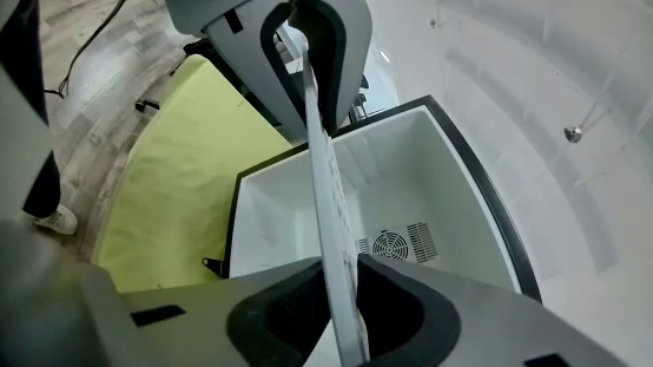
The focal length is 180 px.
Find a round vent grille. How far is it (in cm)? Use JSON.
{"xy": [390, 246], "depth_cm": 38.4}
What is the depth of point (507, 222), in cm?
16.5
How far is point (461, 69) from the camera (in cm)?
300.5
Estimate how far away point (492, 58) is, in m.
2.232
